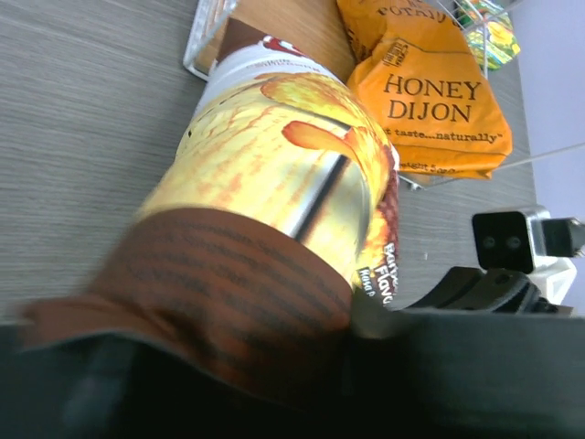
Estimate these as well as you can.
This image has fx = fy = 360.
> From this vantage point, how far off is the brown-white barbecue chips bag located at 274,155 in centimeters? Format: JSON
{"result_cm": 10.0}
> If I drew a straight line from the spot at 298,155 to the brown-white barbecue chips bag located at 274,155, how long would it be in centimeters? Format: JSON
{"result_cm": 0.7}
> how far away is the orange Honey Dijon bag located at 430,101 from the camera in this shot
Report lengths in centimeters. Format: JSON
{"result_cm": 34.0}
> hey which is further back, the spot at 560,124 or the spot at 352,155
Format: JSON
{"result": "spot at 560,124"}
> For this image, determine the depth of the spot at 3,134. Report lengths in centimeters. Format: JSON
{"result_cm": 20.1}
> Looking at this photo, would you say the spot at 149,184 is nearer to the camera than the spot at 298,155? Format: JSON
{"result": false}
